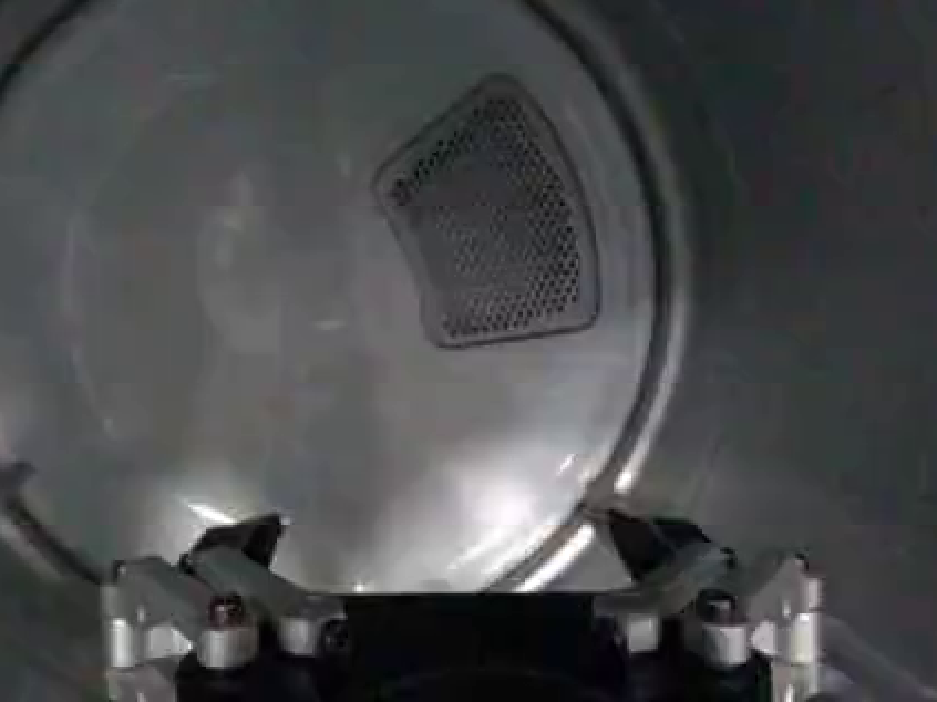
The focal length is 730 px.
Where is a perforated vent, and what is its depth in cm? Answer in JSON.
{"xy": [495, 218], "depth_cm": 58.4}
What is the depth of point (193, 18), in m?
0.541
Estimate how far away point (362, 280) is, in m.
0.598
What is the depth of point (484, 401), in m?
0.603
